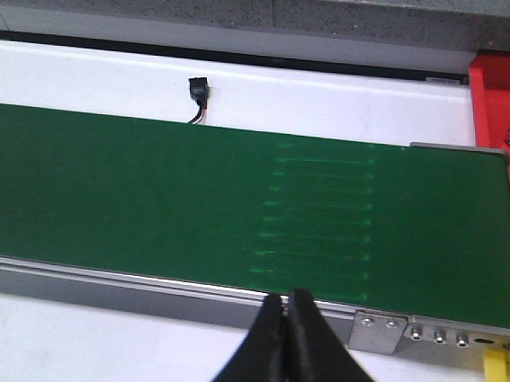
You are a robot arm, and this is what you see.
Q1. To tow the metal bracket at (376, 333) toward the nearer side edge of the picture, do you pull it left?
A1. no

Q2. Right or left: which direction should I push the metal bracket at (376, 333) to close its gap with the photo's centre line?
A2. left

